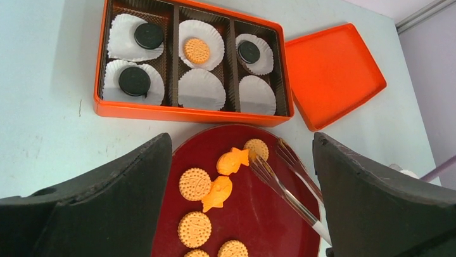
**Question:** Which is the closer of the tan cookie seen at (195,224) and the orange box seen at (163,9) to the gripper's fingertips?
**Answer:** the tan cookie

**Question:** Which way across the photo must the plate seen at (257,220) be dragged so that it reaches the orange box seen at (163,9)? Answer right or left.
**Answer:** left

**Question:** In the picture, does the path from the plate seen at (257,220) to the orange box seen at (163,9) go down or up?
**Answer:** up

